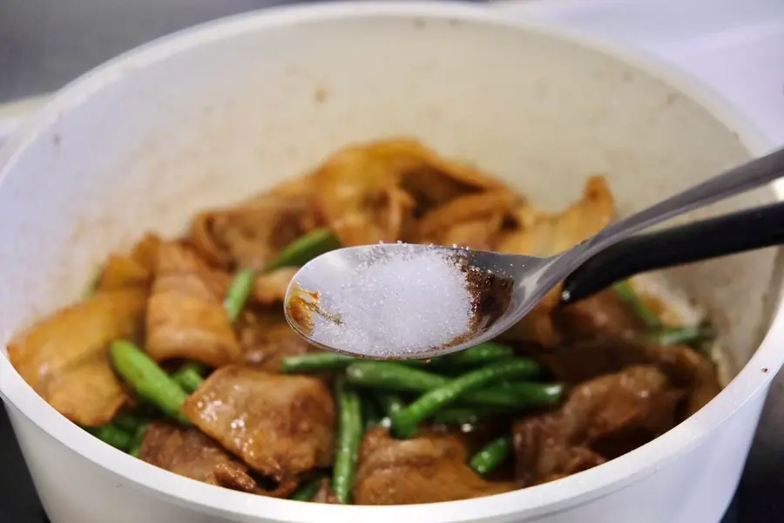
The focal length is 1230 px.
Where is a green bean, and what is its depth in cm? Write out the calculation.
Position in the image: (438, 362)
Opposite edges: (283, 365), (513, 355)
Apparent size = sqrt((513 - 283)^2 + (365 - 355)^2) = 230 px
Actual size ≈ 6.0 cm
Distance from the camera = focal length * actual size / apparent size = 1230 * 6.0 / 230 = 32.1 cm
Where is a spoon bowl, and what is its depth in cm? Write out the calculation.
Position in the image: (475, 261)
Opposite edges: (284, 301), (556, 282)
Apparent size = sqrt((556 - 284)^2 + (301 - 282)^2) = 273 px
Actual size ≈ 6.4 cm
Distance from the camera = focal length * actual size / apparent size = 1230 * 6.4 / 273 = 28.8 cm
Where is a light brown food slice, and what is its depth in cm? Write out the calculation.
Position in the image: (388, 188)
Opposite edges: (318, 200), (497, 181)
Apparent size = sqrt((497 - 318)^2 + (200 - 181)^2) = 180 px
Actual size ≈ 5.5 cm
Distance from the camera = focal length * actual size / apparent size = 1230 * 5.5 / 180 = 37.6 cm
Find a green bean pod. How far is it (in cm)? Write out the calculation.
Position in the image: (435, 381)
Opposite edges: (346, 372), (560, 393)
Apparent size = sqrt((560 - 346)^2 + (393 - 372)^2) = 215 px
Actual size ≈ 5.5 cm
Distance from the camera = focal length * actual size / apparent size = 1230 * 5.5 / 215 = 31.5 cm
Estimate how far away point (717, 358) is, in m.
0.332
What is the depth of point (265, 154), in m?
0.378
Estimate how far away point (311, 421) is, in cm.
30.0
